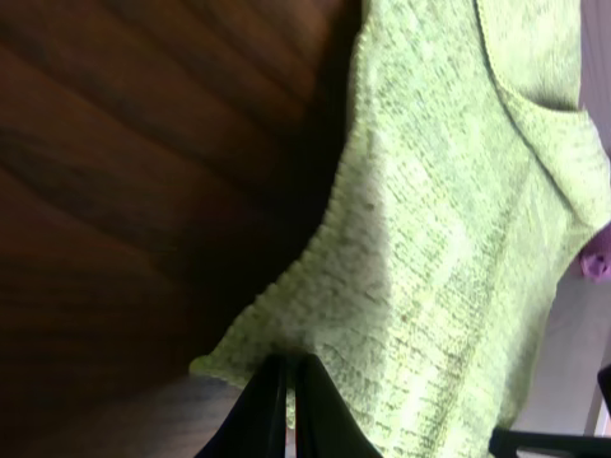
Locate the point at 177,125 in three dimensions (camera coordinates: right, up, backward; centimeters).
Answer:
(-2.4, 2.0, -7.7)

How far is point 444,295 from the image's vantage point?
0.567 ft

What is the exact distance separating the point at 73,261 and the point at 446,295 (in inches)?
5.74

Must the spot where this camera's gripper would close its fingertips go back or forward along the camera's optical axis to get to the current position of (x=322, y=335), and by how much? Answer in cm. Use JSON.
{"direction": "forward", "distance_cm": 1.8}

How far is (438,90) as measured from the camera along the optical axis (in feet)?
0.468

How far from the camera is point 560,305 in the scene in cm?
38.1

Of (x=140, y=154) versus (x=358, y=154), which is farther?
(x=358, y=154)

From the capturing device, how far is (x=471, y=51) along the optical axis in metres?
0.154

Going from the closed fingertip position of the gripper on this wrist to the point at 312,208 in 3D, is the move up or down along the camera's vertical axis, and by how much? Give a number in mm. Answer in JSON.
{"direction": "up", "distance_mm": 39}

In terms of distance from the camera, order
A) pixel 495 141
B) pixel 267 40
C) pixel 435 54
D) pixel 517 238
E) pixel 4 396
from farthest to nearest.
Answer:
pixel 517 238 → pixel 495 141 → pixel 435 54 → pixel 267 40 → pixel 4 396

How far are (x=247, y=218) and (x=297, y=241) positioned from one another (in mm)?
18

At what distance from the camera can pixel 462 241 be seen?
17.6 cm

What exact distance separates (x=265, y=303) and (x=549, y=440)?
0.806ft

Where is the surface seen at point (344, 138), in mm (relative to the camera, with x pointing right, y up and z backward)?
(10, 25, -114)

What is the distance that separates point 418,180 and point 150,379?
0.338 ft

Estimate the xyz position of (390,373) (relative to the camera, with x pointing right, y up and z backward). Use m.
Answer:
(0.030, -0.052, -0.150)

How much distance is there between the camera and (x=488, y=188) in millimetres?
189

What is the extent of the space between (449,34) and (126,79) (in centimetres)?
11.4

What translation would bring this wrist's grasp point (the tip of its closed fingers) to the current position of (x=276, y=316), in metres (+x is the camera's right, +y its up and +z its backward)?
(-0.002, 0.013, -0.005)

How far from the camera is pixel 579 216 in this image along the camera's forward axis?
286 mm

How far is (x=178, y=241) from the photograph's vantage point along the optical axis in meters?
0.082

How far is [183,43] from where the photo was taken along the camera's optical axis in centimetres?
7.5

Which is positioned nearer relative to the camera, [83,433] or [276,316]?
[83,433]

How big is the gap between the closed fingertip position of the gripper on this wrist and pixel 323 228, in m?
0.038

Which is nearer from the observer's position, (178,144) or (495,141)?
(178,144)

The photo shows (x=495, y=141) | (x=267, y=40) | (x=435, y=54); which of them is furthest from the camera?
(x=495, y=141)
